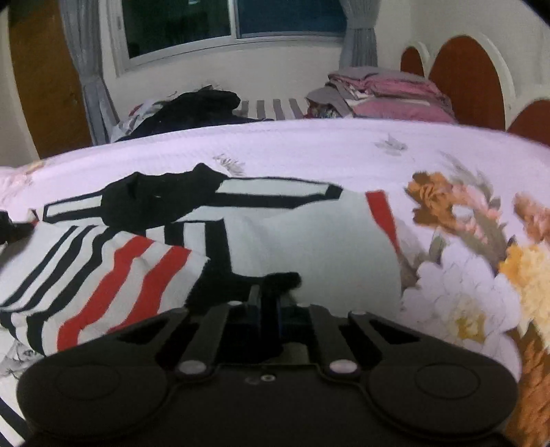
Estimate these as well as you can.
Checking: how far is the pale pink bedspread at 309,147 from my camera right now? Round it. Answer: 32 cm
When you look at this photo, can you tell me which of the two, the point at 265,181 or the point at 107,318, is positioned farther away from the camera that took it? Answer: The point at 265,181
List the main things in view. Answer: Striped garment, floral-sheeted bed, black gripper, cloth piles, window, curtains
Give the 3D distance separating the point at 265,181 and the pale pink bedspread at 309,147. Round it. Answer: 10 cm
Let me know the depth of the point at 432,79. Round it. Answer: 101 cm
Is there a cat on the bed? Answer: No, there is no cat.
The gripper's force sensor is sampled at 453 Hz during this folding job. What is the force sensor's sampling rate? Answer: The force sensor is sampled at 453 Hz.
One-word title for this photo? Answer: Laundry
